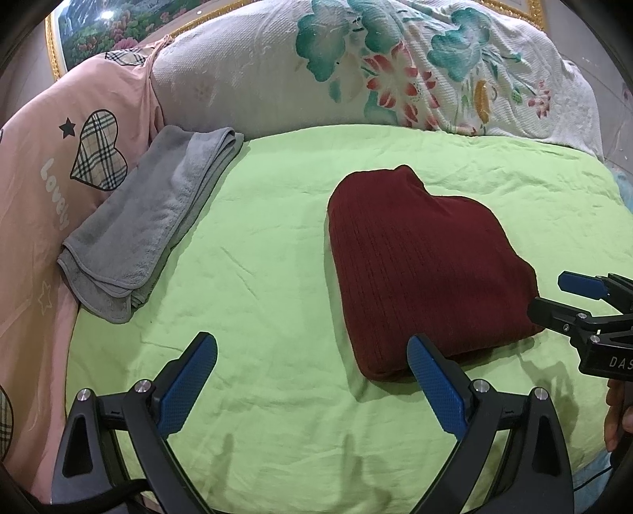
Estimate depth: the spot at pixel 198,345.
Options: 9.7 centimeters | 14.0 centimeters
9.7 centimeters

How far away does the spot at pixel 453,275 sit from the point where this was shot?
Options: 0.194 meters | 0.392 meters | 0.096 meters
0.194 meters

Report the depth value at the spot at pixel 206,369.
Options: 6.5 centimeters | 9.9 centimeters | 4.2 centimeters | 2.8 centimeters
9.9 centimeters

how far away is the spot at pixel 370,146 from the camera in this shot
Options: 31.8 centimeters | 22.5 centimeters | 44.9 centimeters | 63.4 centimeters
44.9 centimeters

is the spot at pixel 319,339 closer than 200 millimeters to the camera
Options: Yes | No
No

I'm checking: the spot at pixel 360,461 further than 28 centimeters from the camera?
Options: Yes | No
No

